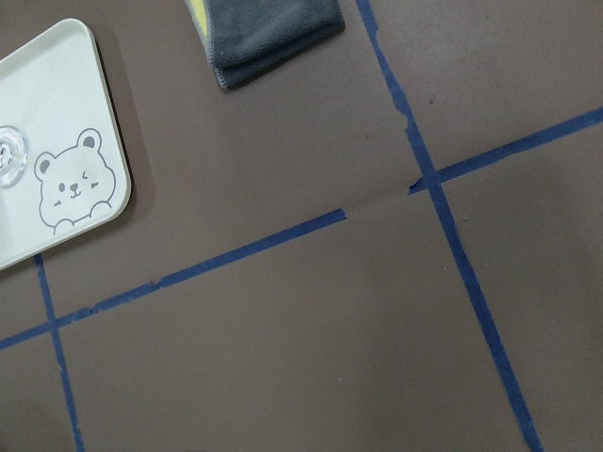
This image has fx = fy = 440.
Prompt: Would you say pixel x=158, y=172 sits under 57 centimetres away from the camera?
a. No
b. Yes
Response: b

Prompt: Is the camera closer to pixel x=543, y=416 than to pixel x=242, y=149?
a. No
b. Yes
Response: b

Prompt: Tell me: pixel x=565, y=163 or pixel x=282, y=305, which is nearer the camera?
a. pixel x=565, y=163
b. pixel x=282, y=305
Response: a

